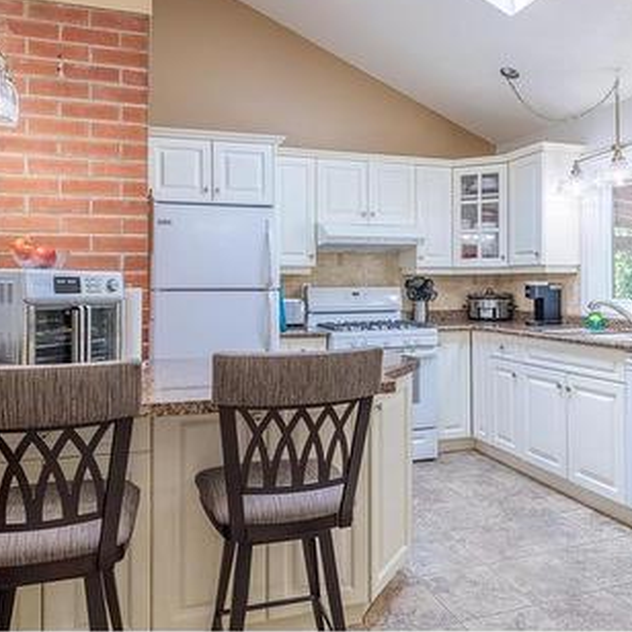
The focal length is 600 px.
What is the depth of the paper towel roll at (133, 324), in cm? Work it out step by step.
Edges: (133, 287), (132, 360)
Physical size ≈ 27.2 cm
Size in pixels = √((133 − 132)² + (360 − 287)²) = 73 px
Depth = focal length × physical size / size in pixels = 600 × 27.2 / 73 = 223.6 cm
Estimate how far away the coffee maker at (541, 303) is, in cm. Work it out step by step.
Edges: (543, 282), (543, 325)
Physical size ≈ 30.7 cm
Size in pixels = 325 − 282 = 43 px
Depth = focal length × physical size / size in pixels = 600 × 30.7 / 43 = 428.4 cm
